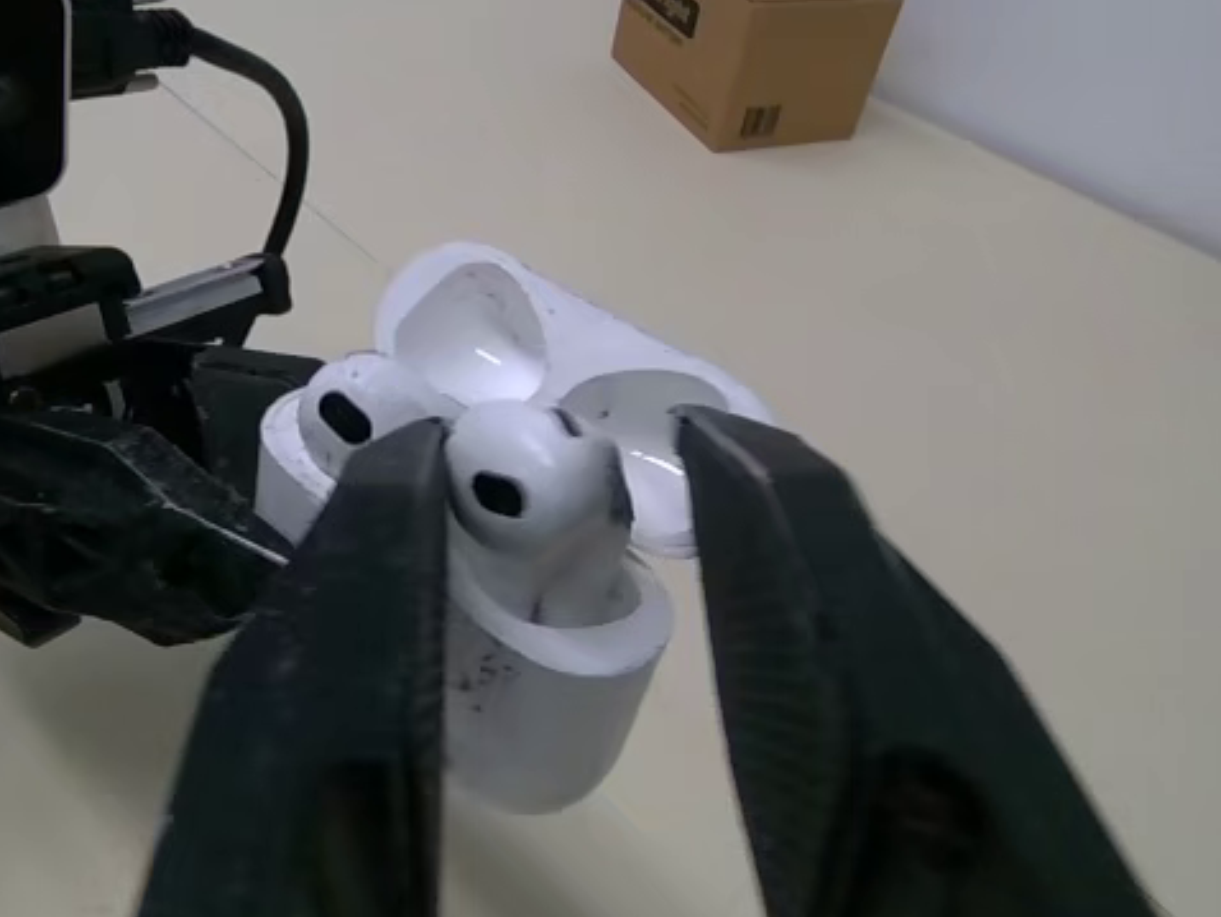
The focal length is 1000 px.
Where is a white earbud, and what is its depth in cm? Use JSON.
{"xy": [540, 491], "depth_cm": 9.3}
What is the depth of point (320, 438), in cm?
11.0
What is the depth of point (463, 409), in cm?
11.0
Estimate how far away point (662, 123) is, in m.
0.593
